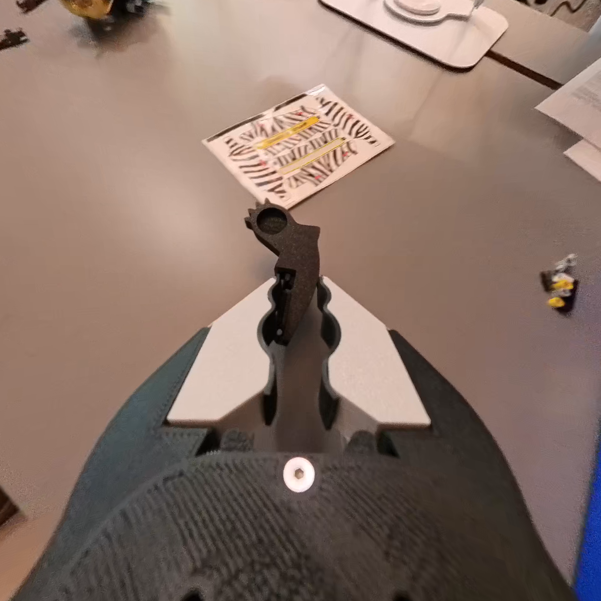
Depth reading at pixel (x=97, y=171) in metres? Reply in plain English.
Answer:
About 0.202 metres from the camera.
Depth reading at pixel (x=473, y=566) in metres? Reply in plain English.
Answer:
About 0.039 metres from the camera.
Depth reading at pixel (x=545, y=236) in metres? Reply in plain English.
Answer:
About 0.217 metres from the camera.
Depth reading at pixel (x=195, y=321) in metres? Reply in plain English.
Answer:
About 0.167 metres from the camera.
Depth reading at pixel (x=377, y=218) in metres? Reply in plain English.
Answer:
About 0.210 metres from the camera.
Depth reading at pixel (x=456, y=24) in metres? Reply in plain English.
Answer:
About 0.327 metres from the camera.
Estimate depth: pixel (x=107, y=157). Report lengths in metres. Reply in plain English.
Answer:
I'd estimate 0.208 metres.
Not the pixel distance, the real one: how far is pixel (x=545, y=236) from pixel (x=107, y=157) in metres? Reply in plain English.
Answer:
Looks like 0.376 metres.
